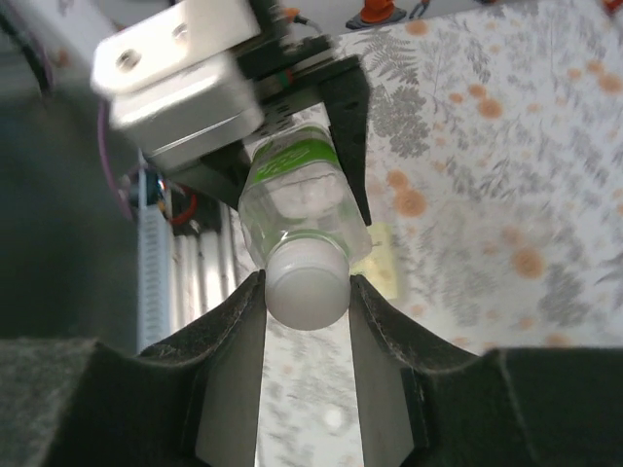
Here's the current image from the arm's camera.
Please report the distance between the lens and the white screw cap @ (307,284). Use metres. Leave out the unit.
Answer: 0.135
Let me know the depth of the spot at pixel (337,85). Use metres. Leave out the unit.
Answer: 0.164
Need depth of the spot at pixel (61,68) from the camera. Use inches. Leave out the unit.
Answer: 27.8
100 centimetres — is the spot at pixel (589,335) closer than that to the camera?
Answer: Yes
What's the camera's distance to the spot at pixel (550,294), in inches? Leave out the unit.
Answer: 19.0
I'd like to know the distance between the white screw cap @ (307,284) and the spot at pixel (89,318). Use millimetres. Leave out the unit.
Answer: 484
